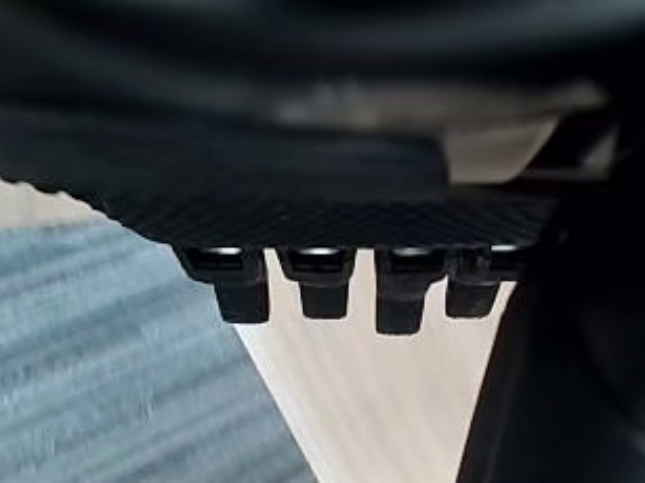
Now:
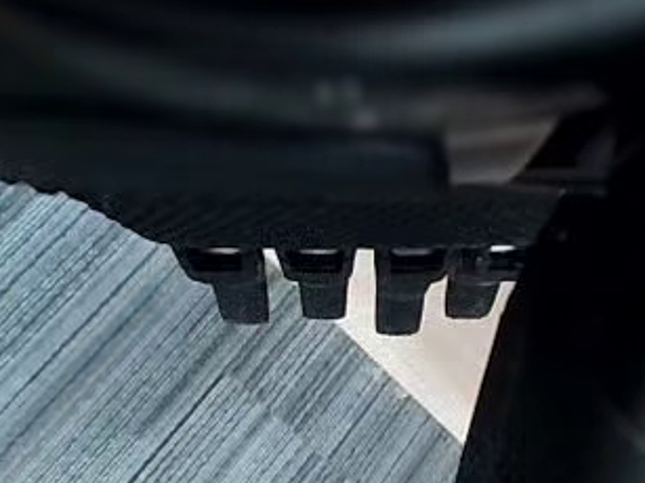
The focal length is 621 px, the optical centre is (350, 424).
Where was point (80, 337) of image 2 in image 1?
[104, 467]
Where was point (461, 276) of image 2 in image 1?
on the gripper
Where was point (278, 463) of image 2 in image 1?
out of view
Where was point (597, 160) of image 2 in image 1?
on the gripper
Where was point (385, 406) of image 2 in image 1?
out of view
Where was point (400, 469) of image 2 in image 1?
out of view
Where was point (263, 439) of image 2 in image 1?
out of view
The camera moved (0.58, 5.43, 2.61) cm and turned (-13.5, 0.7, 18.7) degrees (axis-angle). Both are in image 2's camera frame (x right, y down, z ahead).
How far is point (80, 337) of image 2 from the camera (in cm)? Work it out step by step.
In image 1: (104, 467)
Lens distortion: small
Without the rotation = (104, 467) rotated by (13.5, -0.7, -18.7) degrees = (99, 401)
Disparity in y = 401 - 337 = 64 px
Pixels from centre = 401 - 424 = -23 px
Depth = (focal length · move down - pixels from centre · move ahead) / disparity = (621 · 5.43 - (-23) · 2.61) / 64 = (3372.03 - (-60.03)) / 64 = 3432.06 / 64 = 53.6 cm
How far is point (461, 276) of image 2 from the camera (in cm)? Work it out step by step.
In image 1: it moves with the camera, so can't triangulate
Depth ≈ 12.8 cm
